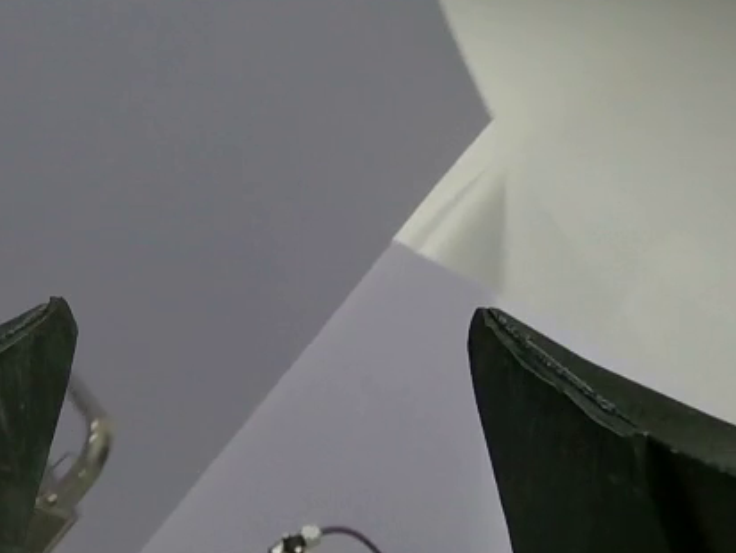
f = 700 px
Operator: Please determine how far apart the spot at (173, 416) and the spot at (621, 9) are. Use m.
Robot: 1.20 m
Operator: Please determine how far apart the spot at (259, 427) and the spot at (678, 168) are. Use m.
Robot: 0.85 m
Operator: Please determine how far apart the spot at (227, 364) and the spot at (250, 329) are. Use m.
Robot: 0.07 m
